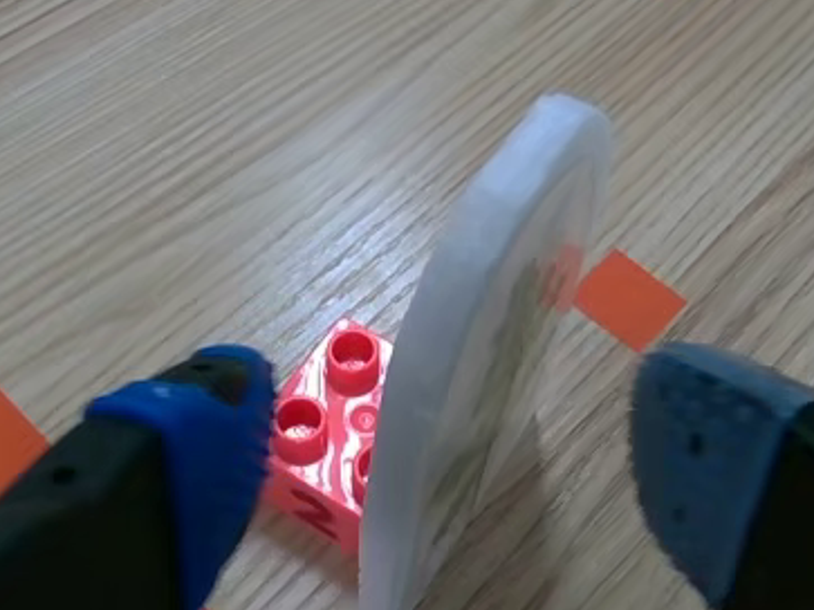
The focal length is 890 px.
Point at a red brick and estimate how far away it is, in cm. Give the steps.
Position in the image: (335, 431)
Opposite edges: (309, 524), (343, 318)
Span in the image = √((343 − 309)² + (524 − 318)²) = 209 px
Actual span ≈ 3.6 cm
Depth = focal length × actual span / span in the image = 890 × 3.6 / 209 = 15.3 cm
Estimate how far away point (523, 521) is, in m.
0.161
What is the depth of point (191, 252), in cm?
19.4
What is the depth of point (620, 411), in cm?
17.4
